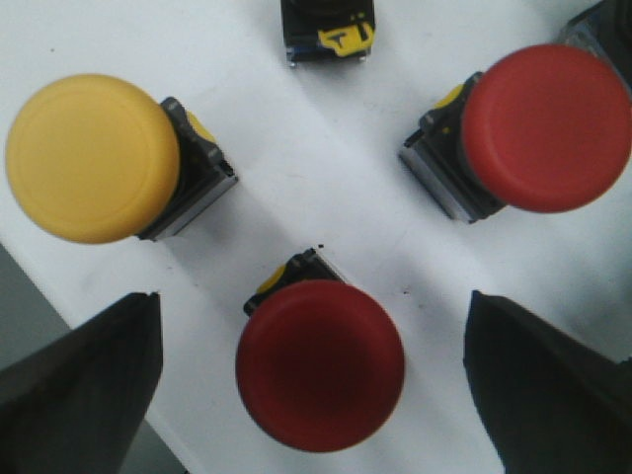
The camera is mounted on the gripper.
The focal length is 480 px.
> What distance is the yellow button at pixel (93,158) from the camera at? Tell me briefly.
106 mm, roughly.
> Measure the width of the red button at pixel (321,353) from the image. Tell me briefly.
Looks like 37 mm.
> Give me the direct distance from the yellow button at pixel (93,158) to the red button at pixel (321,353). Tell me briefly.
Somewhere around 65 mm.
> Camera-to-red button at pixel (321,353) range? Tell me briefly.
Its depth is about 107 mm.
